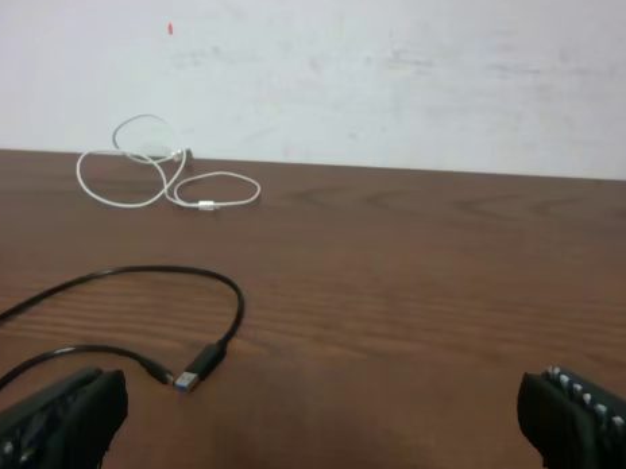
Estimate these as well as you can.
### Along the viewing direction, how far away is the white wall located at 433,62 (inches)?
Approx. 21.2 in

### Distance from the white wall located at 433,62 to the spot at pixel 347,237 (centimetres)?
Approx. 25.7 cm

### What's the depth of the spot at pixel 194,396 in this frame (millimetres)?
Approx. 287 mm

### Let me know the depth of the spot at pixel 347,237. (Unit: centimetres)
Approx. 45.8 cm

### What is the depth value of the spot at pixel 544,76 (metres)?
Approx. 0.537 m

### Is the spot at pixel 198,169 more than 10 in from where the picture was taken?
Yep

